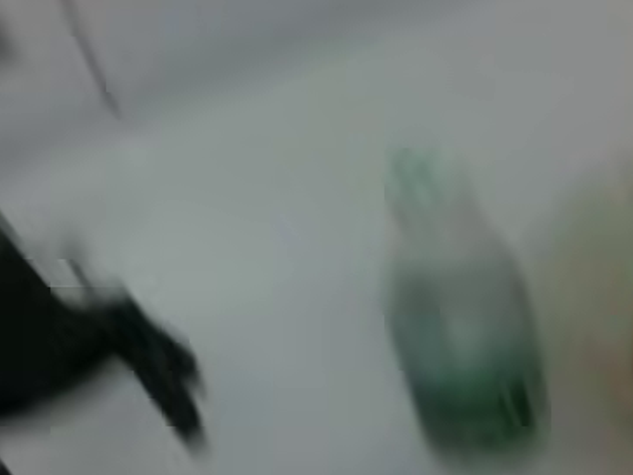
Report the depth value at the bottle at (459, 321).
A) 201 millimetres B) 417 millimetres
B
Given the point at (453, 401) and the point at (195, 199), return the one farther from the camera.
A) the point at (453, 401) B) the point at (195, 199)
B
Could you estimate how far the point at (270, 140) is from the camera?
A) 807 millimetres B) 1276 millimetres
A
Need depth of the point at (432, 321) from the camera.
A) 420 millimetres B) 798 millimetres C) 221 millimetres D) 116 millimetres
A
